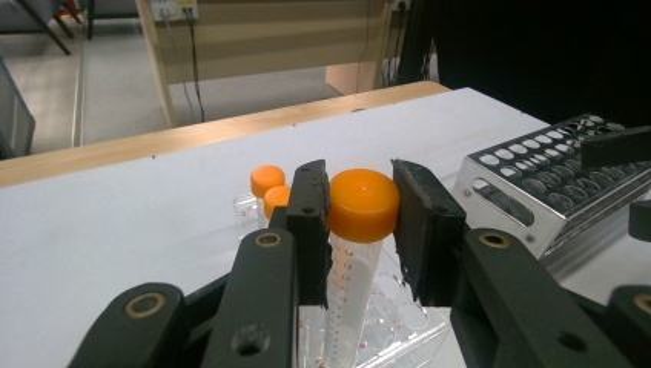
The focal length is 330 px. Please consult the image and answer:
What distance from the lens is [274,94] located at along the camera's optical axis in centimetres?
226.9

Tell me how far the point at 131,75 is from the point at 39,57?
88.7 centimetres

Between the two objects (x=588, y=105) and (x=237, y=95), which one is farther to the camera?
(x=237, y=95)

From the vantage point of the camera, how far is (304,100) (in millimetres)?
2202

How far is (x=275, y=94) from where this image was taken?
2270mm

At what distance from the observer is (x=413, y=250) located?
87mm

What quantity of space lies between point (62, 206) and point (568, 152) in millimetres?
526

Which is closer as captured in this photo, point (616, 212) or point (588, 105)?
point (616, 212)

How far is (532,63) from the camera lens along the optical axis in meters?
1.124

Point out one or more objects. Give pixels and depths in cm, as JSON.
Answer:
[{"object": "tube", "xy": [361, 206], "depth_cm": 9.8}]

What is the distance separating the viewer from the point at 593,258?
32.8 centimetres

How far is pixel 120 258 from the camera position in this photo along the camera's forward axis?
0.294m

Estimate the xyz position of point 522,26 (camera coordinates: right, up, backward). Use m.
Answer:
(0.671, 0.535, -1.123)

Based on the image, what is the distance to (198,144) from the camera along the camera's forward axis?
0.483 m

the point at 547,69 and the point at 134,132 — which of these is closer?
the point at 547,69

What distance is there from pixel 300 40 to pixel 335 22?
20.4 cm

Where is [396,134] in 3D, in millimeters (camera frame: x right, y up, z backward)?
(109, 76, -507)

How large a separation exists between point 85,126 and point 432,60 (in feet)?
6.150
